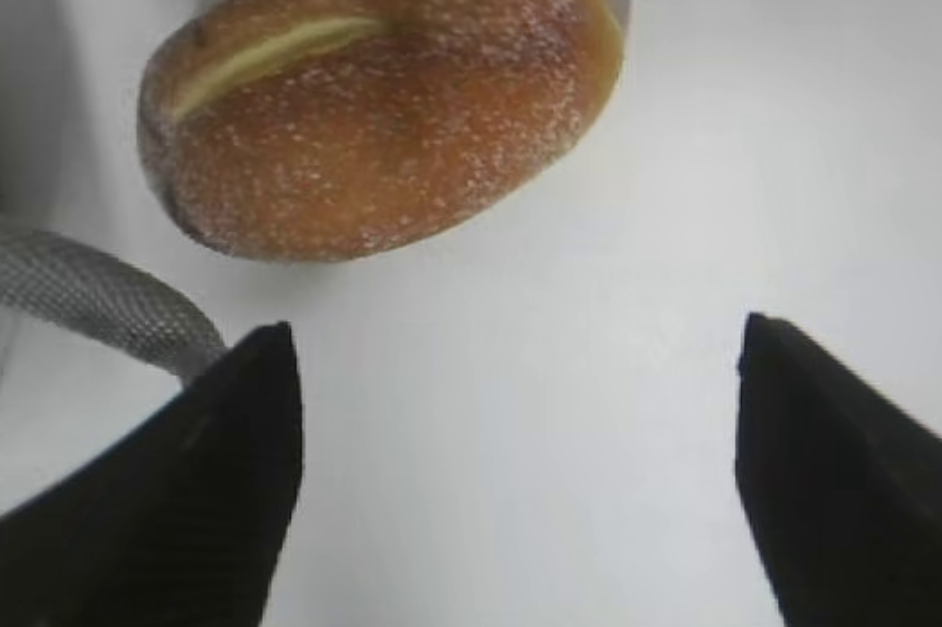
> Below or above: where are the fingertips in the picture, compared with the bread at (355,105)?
below
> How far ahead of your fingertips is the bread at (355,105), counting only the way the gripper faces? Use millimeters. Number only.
66
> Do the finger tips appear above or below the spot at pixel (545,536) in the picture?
above
